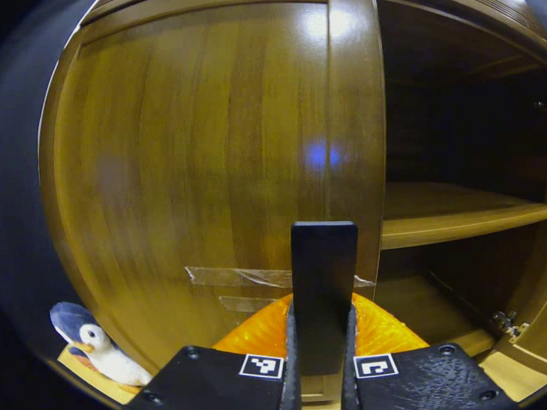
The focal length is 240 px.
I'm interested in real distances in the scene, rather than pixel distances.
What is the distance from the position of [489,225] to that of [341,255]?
130mm

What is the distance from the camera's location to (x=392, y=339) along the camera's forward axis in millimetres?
80

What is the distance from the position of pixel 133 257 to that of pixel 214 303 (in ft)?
0.249

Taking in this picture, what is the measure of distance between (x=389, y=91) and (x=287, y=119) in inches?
15.40

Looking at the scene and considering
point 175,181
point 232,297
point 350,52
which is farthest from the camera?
point 232,297

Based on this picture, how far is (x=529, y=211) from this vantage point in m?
0.128

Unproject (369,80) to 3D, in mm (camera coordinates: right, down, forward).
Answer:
(53, -83, 115)

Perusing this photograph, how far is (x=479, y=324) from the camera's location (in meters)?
0.249

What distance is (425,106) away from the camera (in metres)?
0.385

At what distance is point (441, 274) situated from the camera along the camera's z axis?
397 mm

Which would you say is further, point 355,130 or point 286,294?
point 286,294

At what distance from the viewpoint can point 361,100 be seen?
0.390 ft

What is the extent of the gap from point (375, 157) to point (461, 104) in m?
0.355

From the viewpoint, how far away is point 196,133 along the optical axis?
5.25 inches

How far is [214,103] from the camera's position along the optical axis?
12.7cm

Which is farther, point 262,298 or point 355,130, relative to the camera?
point 262,298

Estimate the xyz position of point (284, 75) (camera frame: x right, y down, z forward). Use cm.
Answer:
(0.2, -8.4, 11.9)

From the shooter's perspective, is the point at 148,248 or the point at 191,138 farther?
the point at 148,248

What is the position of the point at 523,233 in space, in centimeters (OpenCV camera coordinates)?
(32.2, 5.4, 18.5)

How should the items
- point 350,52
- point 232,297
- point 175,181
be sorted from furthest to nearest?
point 232,297 > point 175,181 > point 350,52

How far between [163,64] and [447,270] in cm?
55.9

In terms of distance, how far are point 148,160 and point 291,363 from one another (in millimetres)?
149

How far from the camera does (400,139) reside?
411mm
